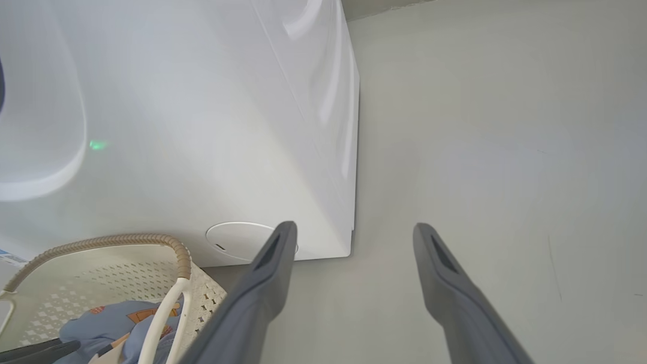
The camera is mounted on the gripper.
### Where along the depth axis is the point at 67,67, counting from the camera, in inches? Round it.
Estimated at 7 inches.

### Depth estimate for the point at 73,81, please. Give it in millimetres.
I'd say 192 millimetres.

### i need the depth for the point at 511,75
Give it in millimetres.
About 503 millimetres.

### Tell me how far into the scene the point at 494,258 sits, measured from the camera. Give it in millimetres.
326 millimetres, roughly.

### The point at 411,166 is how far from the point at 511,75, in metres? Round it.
The distance is about 0.27 metres.

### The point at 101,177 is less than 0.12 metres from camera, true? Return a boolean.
false

